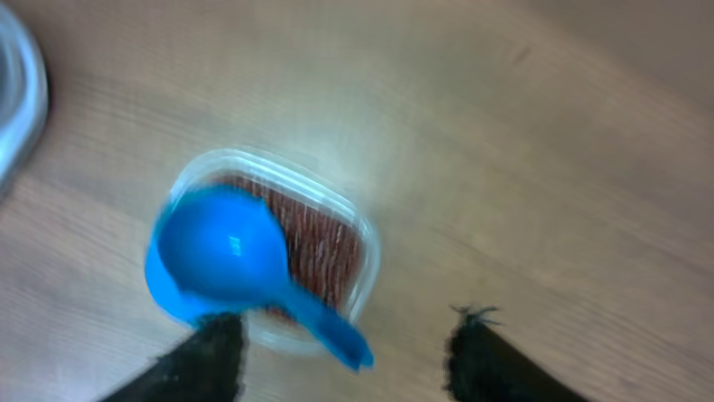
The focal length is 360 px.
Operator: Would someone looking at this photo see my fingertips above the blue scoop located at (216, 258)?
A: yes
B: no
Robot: B
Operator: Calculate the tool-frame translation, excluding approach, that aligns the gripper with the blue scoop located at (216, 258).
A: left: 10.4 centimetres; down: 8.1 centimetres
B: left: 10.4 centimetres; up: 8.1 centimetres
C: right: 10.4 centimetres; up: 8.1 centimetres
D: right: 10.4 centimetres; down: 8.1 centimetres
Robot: A
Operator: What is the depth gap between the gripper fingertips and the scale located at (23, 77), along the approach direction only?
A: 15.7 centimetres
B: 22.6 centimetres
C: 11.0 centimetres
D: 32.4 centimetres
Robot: B
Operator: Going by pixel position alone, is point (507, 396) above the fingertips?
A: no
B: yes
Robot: A
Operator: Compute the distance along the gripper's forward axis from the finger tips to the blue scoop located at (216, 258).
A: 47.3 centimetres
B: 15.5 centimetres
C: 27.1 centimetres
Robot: B
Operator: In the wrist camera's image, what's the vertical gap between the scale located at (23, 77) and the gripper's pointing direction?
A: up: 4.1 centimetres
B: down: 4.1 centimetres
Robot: A
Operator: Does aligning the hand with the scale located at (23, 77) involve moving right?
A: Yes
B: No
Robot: B
